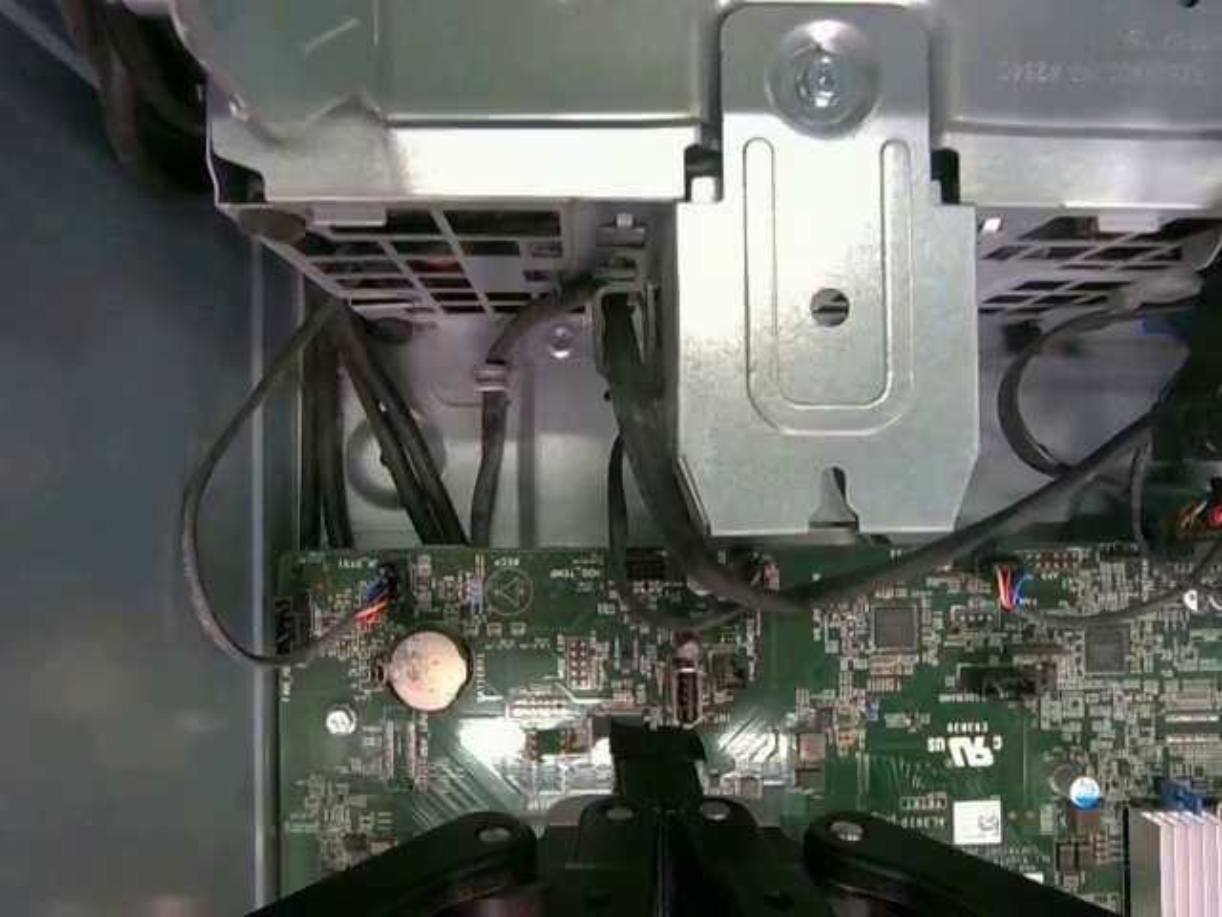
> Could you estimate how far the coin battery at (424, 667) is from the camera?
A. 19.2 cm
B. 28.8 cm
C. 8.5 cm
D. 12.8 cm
A. 19.2 cm
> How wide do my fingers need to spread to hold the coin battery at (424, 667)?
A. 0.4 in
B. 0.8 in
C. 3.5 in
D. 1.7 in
B. 0.8 in
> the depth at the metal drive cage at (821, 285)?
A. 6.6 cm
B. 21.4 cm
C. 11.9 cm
C. 11.9 cm
